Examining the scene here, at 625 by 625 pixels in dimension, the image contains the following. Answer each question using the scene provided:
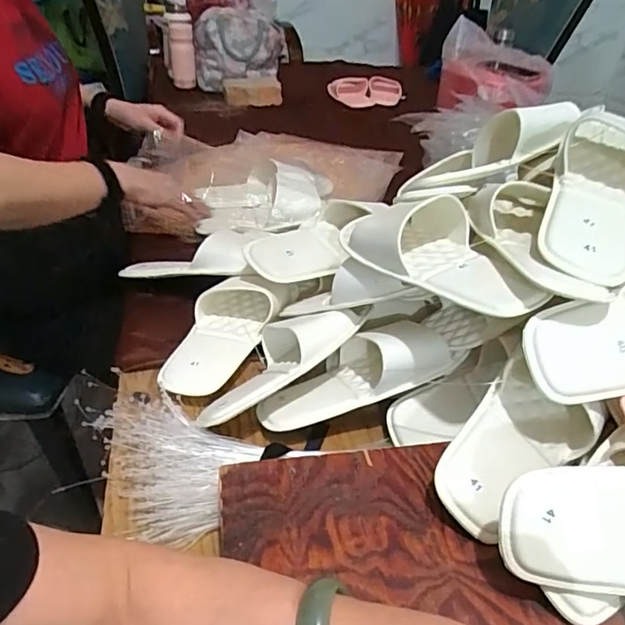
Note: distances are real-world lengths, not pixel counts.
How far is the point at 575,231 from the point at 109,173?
23.19 inches

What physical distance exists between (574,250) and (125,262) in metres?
0.590

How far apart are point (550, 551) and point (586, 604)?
49 mm

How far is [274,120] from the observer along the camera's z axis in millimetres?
1539

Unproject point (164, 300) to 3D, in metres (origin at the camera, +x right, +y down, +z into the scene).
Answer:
(-0.203, -0.014, 0.700)

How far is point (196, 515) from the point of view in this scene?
416 mm

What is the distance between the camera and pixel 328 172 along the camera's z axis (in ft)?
3.546

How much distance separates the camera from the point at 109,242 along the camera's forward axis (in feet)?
2.453

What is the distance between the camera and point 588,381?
39.2 cm

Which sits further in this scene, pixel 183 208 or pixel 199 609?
pixel 183 208

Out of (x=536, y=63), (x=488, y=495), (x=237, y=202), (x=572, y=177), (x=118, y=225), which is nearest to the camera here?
(x=488, y=495)

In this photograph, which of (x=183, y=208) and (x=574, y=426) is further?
(x=183, y=208)

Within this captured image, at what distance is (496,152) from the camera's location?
63.2cm

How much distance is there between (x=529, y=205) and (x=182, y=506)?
47.2 centimetres

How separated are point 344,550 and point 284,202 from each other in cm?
59.0

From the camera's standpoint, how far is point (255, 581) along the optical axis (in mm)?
283

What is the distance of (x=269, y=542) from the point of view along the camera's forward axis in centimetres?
36.2

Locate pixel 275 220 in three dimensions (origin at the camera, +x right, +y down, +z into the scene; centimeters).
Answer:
(-5.9, -14.5, 83.1)

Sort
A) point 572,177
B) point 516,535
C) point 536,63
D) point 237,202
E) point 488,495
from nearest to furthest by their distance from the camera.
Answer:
point 516,535
point 488,495
point 572,177
point 237,202
point 536,63

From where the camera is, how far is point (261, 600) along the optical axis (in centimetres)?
27.0

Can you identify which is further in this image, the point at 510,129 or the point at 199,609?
the point at 510,129

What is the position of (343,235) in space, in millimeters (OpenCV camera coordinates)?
(33, -80, 550)

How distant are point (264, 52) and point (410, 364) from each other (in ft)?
4.253
